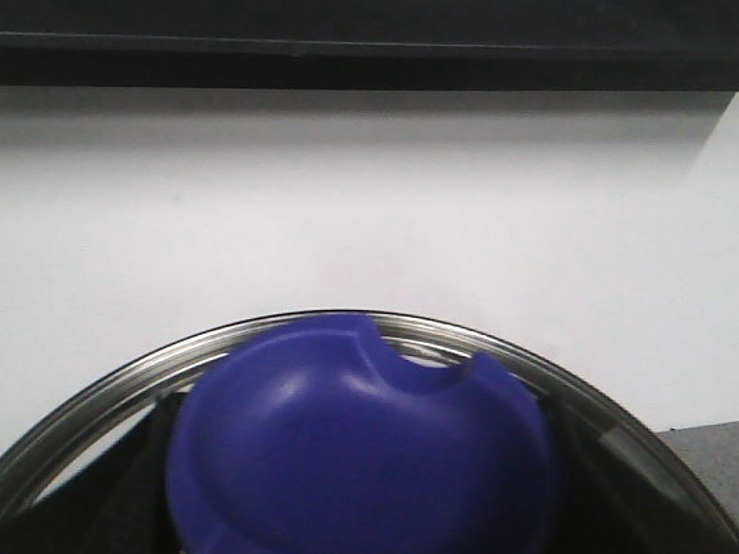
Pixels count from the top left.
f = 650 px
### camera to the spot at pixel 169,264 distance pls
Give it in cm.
39 cm

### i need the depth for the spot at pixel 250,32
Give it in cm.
28 cm

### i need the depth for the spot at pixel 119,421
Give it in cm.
17 cm

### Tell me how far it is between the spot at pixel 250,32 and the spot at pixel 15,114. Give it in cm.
14 cm

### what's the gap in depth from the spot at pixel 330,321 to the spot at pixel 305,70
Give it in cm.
19 cm

